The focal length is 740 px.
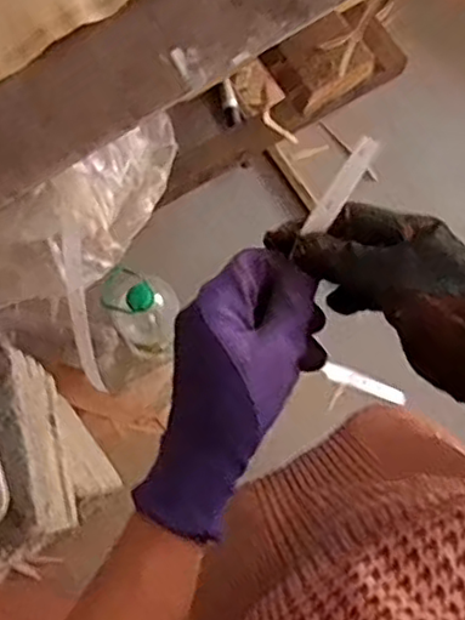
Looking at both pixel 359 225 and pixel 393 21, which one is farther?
pixel 393 21

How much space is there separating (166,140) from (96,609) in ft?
1.223

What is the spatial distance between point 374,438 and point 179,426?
1.159ft

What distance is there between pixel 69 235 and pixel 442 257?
302 mm

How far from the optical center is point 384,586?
0.844 feet

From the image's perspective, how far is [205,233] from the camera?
153.5 cm

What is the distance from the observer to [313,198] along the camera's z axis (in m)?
1.440

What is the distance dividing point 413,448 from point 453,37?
1.116 m

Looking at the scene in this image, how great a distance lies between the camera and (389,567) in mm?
267

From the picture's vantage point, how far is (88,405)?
1.351 meters

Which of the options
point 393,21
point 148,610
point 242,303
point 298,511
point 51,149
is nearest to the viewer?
point 148,610

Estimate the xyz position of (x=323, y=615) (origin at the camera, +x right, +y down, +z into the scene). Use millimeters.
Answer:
(29, 99, 255)

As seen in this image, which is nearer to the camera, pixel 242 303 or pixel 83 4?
pixel 242 303

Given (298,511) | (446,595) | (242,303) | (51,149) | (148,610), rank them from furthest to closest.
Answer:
1. (298,511)
2. (51,149)
3. (242,303)
4. (148,610)
5. (446,595)

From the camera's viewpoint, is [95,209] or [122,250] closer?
[95,209]

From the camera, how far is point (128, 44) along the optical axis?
0.500 meters

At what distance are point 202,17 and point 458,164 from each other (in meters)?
1.036

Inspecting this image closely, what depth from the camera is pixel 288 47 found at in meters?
0.613

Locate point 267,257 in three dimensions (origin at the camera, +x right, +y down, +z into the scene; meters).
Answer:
(0.018, -0.028, 0.385)

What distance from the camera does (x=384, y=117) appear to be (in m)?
1.407

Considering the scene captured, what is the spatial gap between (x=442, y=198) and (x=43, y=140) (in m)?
1.067

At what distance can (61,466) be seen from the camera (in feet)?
2.904

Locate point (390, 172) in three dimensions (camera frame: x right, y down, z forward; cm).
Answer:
(30.3, -26.5, 141.6)
